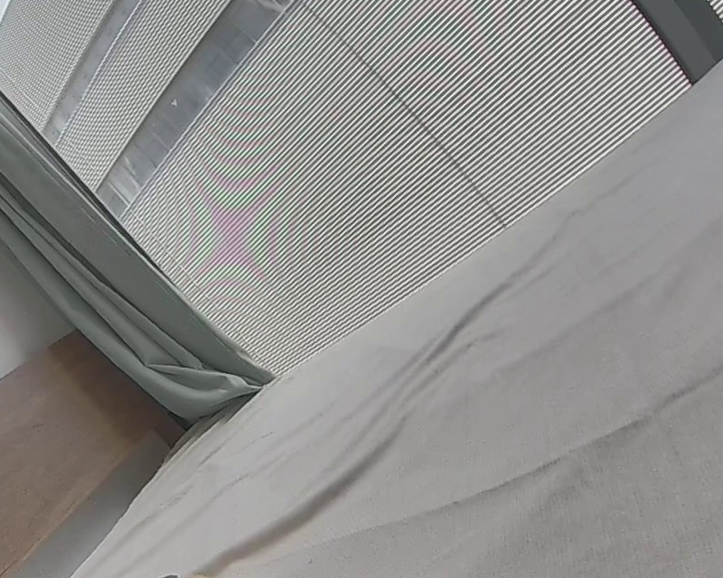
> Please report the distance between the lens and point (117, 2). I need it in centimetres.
Looks like 104.2cm.
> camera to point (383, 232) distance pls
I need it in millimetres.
1103mm from the camera.
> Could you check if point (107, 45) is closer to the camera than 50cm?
No.
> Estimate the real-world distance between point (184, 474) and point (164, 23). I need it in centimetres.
Close to 111.4cm.
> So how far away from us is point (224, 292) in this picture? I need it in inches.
48.0in or so.
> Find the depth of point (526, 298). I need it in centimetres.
62.9cm or so.
